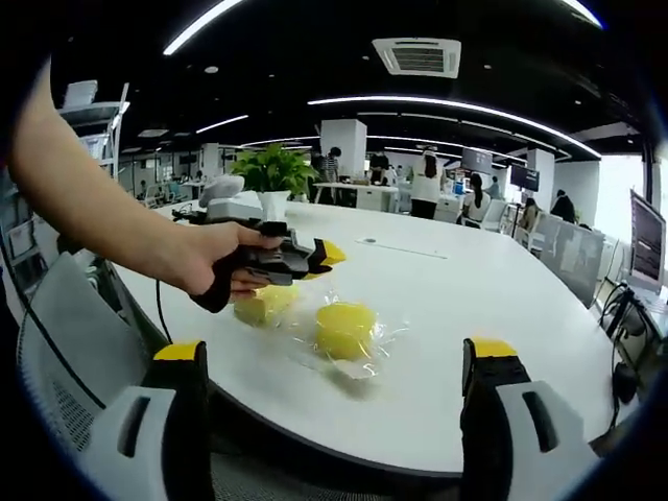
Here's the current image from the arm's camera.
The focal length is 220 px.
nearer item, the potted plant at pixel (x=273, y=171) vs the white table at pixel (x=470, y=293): the white table
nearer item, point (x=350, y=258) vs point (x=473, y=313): point (x=473, y=313)
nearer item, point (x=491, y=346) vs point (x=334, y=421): point (x=491, y=346)
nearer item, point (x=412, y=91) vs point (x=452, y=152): point (x=412, y=91)
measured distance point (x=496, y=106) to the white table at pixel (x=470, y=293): 4283 millimetres
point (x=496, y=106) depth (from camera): 2559 millimetres
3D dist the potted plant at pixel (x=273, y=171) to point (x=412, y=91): 3785 millimetres
